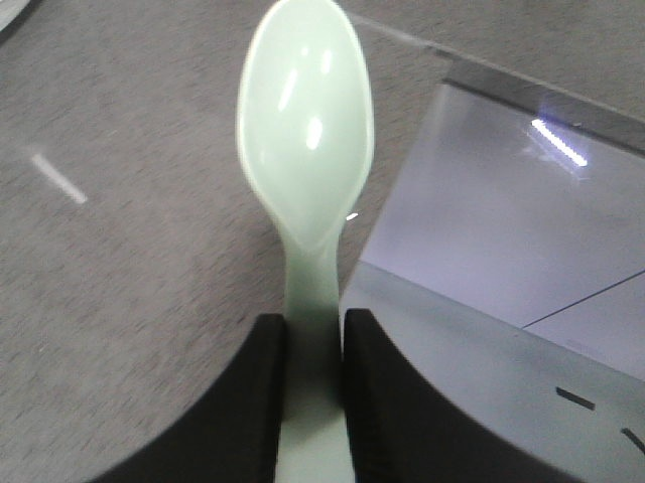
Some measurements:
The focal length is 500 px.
Prompt: I'd like the distance from the camera to the spot at pixel 242,398. Give it in cm.
Response: 8.0 cm

Prompt: camera distance: the spot at pixel 619,125 less than the spot at pixel 313,451? (Y/N)
Response: N

Prompt: When you look at this photo, can you tell me which of the two, the spot at pixel 272,169 or the spot at pixel 371,431, is positioned farther away from the camera that took it?
Response: the spot at pixel 272,169

